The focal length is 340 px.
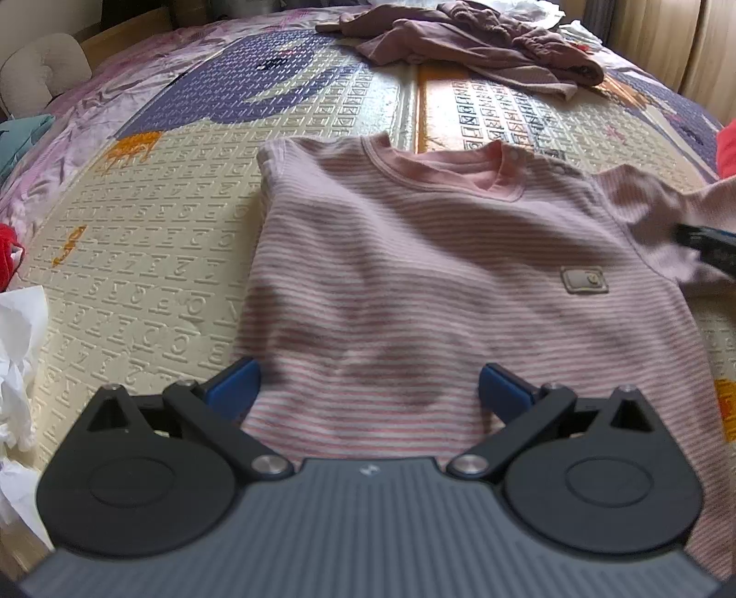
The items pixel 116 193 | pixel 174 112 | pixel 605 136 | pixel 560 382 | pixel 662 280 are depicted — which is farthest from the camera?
pixel 174 112

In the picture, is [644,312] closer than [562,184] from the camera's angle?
Yes

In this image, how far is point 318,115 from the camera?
0.30m

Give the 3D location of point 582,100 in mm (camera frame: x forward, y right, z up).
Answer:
(349, 291, 249)

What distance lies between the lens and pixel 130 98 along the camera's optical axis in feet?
1.48

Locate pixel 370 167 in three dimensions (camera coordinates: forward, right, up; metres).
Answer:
(0.216, 0.001, 0.076)

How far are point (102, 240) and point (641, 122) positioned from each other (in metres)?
0.65

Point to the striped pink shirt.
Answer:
(437, 285)

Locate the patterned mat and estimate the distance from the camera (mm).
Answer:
(152, 239), 213 mm

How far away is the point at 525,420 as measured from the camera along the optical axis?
73mm

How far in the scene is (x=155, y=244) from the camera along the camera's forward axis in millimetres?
210

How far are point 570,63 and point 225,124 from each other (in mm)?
478

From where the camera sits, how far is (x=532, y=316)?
165mm

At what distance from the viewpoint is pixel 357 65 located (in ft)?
1.30

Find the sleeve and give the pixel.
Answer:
(652, 221)

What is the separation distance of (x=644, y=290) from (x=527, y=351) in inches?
4.19

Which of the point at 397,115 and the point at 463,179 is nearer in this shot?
the point at 463,179

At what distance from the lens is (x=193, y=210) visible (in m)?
0.23

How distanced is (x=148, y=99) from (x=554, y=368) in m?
0.63

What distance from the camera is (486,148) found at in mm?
240
